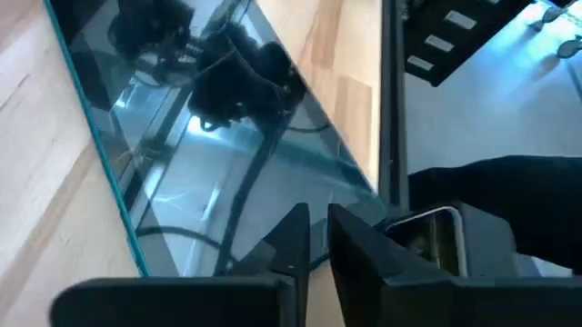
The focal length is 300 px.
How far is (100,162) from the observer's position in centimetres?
12.3

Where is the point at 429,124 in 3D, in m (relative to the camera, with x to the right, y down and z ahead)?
(0.592, -0.179, 1.275)

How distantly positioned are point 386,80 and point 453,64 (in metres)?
0.350

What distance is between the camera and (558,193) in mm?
456

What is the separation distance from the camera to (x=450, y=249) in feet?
0.326

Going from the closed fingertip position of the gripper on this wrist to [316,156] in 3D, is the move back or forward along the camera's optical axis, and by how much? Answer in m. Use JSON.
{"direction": "forward", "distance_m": 0.047}

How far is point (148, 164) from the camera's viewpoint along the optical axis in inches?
4.96

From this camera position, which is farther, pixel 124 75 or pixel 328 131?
pixel 328 131

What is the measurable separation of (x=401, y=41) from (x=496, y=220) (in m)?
0.177

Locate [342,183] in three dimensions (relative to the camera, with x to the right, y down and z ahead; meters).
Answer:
(0.026, 0.009, 0.154)

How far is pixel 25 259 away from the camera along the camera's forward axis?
101 millimetres

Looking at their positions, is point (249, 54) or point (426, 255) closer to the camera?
point (426, 255)

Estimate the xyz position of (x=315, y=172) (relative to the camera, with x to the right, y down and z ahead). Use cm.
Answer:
(1.1, 0.3, 15.2)

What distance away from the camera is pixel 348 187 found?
0.506 ft

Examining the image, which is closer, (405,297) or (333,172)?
(405,297)

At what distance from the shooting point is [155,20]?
0.530 feet

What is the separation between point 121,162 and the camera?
12.3 cm

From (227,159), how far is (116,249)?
0.188ft

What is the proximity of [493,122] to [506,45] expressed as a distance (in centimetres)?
79.0

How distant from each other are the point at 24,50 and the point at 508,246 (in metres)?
0.217

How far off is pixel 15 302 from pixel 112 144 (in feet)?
0.206

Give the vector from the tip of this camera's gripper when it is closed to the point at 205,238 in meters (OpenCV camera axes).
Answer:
(-0.046, 0.010, 0.010)

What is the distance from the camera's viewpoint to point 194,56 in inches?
6.23

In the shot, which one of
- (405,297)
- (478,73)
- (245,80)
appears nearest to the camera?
(405,297)

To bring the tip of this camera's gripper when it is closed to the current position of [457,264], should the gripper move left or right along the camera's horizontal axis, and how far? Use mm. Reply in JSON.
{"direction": "right", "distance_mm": 43}

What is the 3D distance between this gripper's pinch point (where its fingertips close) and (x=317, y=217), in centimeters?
3.1

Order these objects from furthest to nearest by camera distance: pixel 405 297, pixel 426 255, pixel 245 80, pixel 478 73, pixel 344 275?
pixel 478 73 → pixel 245 80 → pixel 426 255 → pixel 344 275 → pixel 405 297
